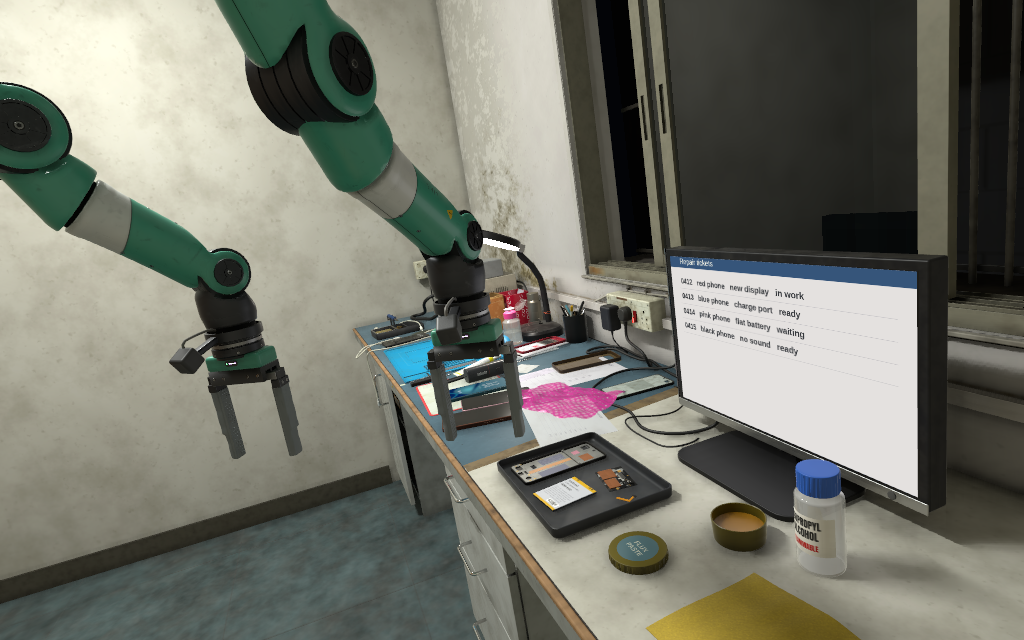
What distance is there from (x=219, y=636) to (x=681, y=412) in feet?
5.474

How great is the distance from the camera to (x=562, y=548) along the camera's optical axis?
72.1 centimetres

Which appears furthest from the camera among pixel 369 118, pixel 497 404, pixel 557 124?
pixel 557 124

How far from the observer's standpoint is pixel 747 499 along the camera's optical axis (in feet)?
2.467

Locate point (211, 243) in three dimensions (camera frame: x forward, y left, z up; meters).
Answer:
(2.241, 1.201, 0.306)

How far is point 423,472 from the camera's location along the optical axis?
7.445 feet

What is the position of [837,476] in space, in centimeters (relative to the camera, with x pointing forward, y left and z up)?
(58.2, -33.8, -16.3)

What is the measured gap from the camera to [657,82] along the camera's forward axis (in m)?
1.183

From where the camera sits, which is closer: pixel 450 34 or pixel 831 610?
pixel 831 610

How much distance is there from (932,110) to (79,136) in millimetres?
2528

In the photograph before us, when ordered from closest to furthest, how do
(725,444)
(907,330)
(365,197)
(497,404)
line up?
(365,197), (907,330), (725,444), (497,404)

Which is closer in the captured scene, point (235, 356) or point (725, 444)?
point (235, 356)

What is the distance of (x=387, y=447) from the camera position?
8.576 feet

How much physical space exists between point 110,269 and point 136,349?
32.0 centimetres

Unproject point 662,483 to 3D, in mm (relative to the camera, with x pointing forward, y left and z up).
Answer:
(816, -219, -238)

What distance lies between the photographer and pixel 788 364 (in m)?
0.764

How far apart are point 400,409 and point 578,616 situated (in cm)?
190.6

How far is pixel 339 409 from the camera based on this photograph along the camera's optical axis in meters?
2.512

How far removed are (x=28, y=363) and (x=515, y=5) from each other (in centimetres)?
216.3

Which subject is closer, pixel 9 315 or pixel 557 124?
pixel 557 124

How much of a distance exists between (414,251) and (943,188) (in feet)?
6.800

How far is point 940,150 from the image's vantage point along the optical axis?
0.702m

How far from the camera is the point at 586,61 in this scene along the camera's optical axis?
1539 millimetres
